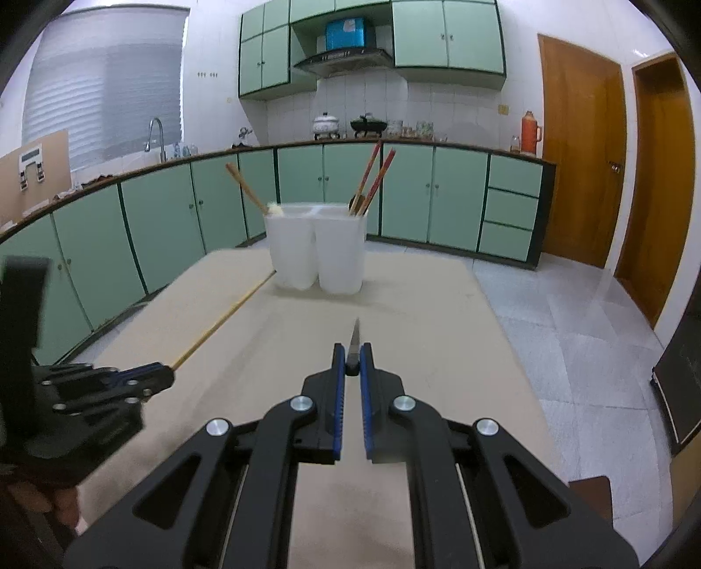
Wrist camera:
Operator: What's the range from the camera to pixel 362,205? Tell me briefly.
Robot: 14 inches, roughly.
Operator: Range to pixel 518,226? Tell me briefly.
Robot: Close to 60 inches.
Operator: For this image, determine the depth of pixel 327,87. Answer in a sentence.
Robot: I'd say 81 inches.
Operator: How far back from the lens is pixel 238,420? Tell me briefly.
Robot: Looks like 8 inches.
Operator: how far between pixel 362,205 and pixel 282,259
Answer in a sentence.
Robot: I'd say 6 inches.
